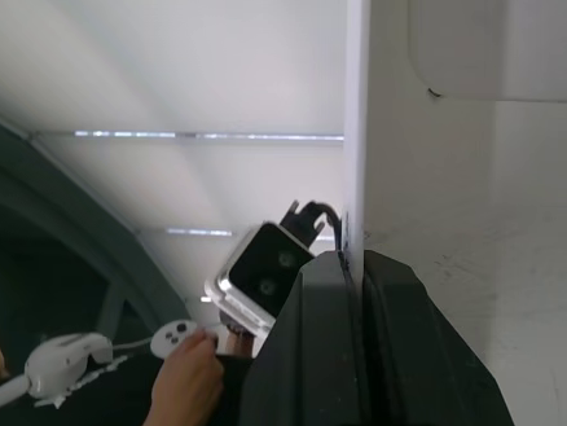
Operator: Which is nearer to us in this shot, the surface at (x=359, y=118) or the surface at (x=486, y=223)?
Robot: the surface at (x=359, y=118)
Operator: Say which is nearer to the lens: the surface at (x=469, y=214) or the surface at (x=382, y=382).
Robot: the surface at (x=382, y=382)
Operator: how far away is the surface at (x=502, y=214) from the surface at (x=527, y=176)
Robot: 1.2 cm
